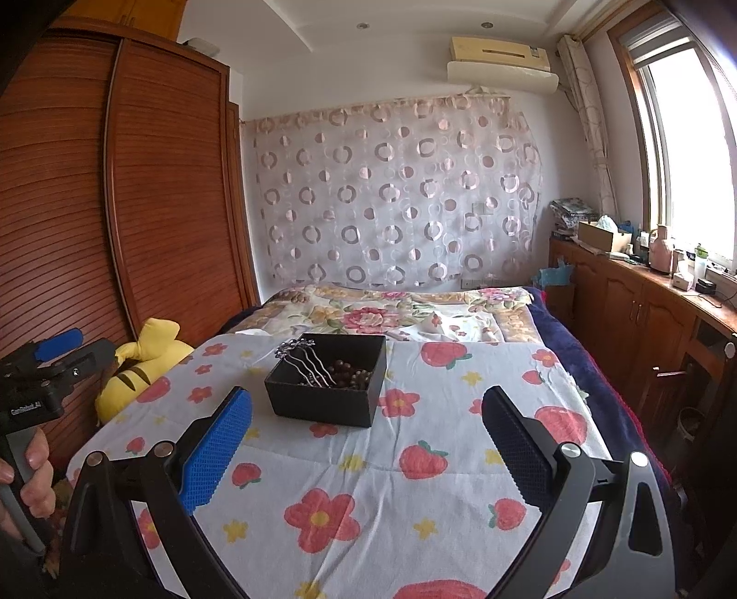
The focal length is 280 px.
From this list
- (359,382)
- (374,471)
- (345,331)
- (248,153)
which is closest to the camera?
(374,471)

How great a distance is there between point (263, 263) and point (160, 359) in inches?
72.07

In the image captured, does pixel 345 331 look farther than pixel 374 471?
Yes

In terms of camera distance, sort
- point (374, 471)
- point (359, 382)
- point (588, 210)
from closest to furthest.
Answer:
point (374, 471), point (359, 382), point (588, 210)

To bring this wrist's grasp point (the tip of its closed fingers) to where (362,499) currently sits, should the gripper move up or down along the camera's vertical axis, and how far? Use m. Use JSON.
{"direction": "down", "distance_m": 0.136}

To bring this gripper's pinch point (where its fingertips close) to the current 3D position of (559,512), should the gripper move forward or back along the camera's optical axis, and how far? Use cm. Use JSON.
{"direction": "back", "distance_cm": 9.0}

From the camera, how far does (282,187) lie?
82.08 inches

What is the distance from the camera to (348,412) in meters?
0.304

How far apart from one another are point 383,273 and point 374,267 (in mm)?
84

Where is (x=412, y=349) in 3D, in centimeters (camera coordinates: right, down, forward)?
(7.6, 6.4, 46.8)

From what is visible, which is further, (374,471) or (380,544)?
(374,471)

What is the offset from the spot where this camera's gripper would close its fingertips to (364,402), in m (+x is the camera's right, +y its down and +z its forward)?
(-0.004, 0.062, 0.164)

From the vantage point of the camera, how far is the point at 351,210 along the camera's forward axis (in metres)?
2.082

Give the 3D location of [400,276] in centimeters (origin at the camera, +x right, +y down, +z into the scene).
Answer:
(26.2, -26.9, 221.7)

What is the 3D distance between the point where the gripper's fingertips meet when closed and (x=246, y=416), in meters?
0.057

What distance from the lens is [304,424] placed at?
322 mm

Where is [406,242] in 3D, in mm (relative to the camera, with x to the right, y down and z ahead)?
(299, -523, 2106)

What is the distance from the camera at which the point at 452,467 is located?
242 mm

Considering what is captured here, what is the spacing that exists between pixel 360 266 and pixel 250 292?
985 mm

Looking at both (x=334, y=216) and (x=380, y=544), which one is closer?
(x=380, y=544)

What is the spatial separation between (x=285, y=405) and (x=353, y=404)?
8.9cm

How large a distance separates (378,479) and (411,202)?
202.1 cm

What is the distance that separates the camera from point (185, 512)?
1.66 inches

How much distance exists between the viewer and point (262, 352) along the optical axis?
1.625ft

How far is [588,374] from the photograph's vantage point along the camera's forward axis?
0.683m

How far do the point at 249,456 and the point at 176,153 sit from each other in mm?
1181

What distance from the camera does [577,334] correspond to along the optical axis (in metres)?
1.485
